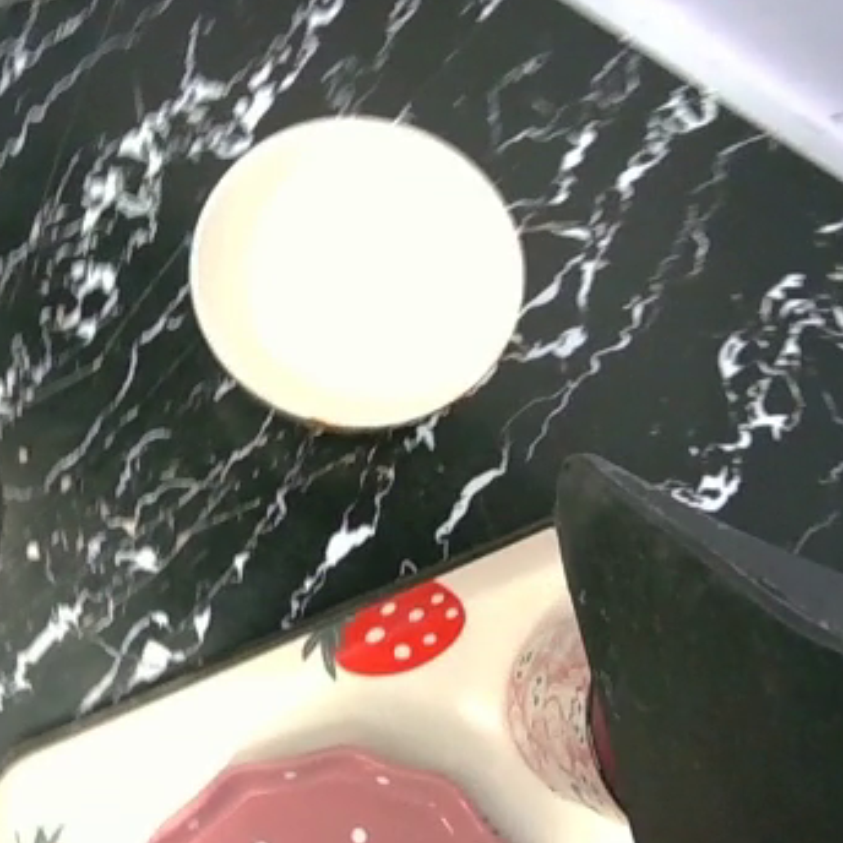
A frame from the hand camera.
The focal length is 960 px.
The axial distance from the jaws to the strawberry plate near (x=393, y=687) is 9.0 cm.
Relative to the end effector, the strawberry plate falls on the right.
